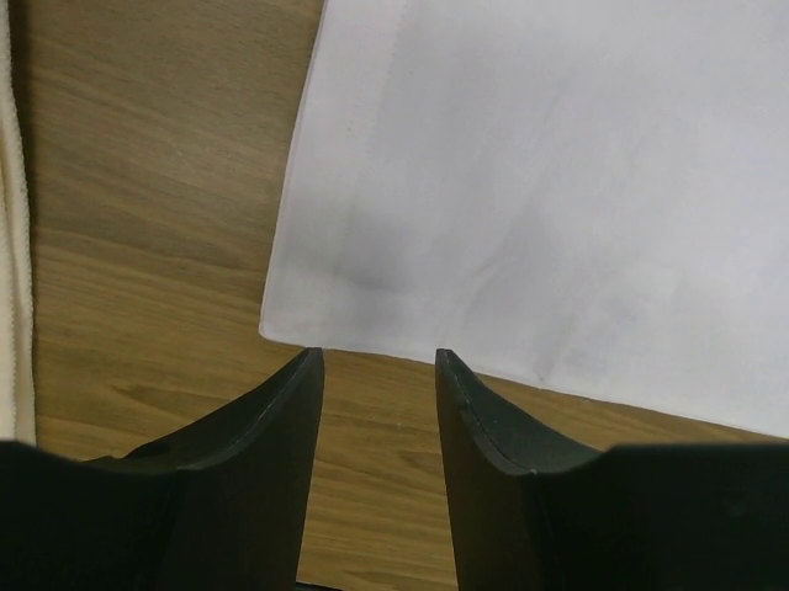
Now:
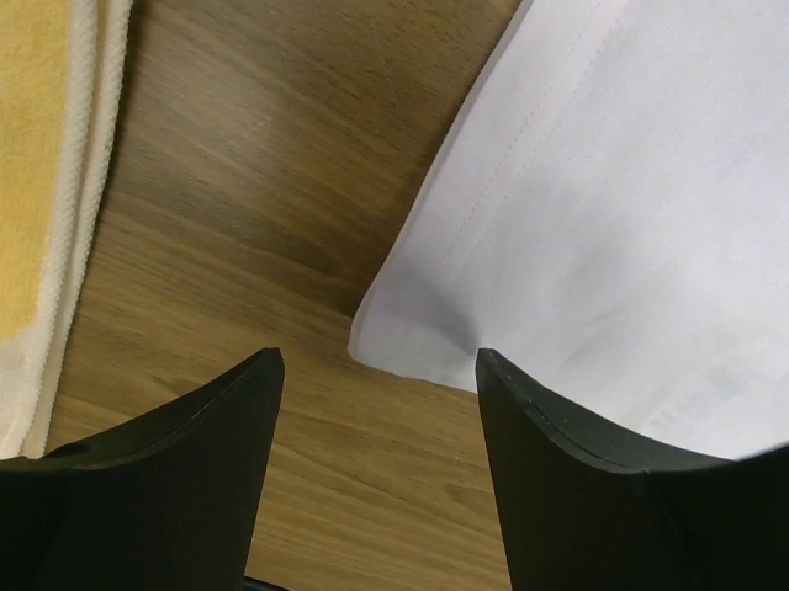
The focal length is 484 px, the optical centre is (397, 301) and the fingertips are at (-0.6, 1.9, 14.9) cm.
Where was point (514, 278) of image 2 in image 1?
[393, 243]
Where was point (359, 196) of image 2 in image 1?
[238, 195]
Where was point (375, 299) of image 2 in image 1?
[273, 283]
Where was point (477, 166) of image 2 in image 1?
[329, 148]
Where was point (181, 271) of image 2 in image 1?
[111, 287]
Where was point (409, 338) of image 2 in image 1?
[313, 313]
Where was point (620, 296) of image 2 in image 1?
[495, 244]
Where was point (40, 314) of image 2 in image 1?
[1, 342]
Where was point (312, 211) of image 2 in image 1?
[204, 215]
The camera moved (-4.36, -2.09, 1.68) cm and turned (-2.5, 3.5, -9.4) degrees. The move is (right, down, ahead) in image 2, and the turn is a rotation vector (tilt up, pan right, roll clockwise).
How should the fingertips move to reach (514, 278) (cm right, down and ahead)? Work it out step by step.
In image 1: (393, 243)
Lens distortion: small
With the camera's turn undone = (393, 243) rotated by (2.5, -3.5, 9.4) degrees = (375, 219)
Shift in x = 375 - 514 = -139 px
Pixels from centre = 375 - 397 = -22 px
Depth = (focal length × move right - pixels from centre × move ahead) / shift = (484 × (-4.36) - (-22) × 1.68) / (-139) = (-2110.24 - (-36.96)) / (-139) = -2073.28 / (-139) = 14.9 cm
Right of the camera = (x - centre x) × depth / focal length = (514 - 397) × 14.9 / 484 = 3.6 cm
Down from the camera = (y - centre y) × depth / focal length = (278 - 301) × 14.9 / 484 = -0.7 cm
From the fingertips = (right, down, depth) - fingertips = (3.6, -0.7, 14.9) - (-0.6, 1.9, 14.9) = (4.2, -2.6, 0.0) cm
Between the fingers? no
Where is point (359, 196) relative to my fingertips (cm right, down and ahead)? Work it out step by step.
In image 1: (238, 195)
Lens distortion: small
With the camera's turn undone = (238, 195) rotated by (2.5, -3.5, 9.4) degrees = (225, 142)
Shift in x = 225 - 359 = -134 px
Pixels from centre = 225 - 397 = -172 px
Depth = (focal length × move right - pixels from centre × move ahead) / shift = (484 × (-4.36) - (-172) × 1.68) / (-134) = (-2110.24 - (-288.96)) / (-134) = -1821.28 / (-134) = 13.6 cm
Right of the camera = (x - centre x) × depth / focal length = (359 - 397) × 13.6 / 484 = -1.1 cm
Down from the camera = (y - centre y) × depth / focal length = (196 - 301) × 13.6 / 484 = -3.0 cm
From the fingertips = (right, down, depth) - fingertips = (-1.1, -3.0, 13.6) - (-0.6, 1.9, 14.9) = (-0.5, -4.9, -1.3) cm
Between the fingers? no
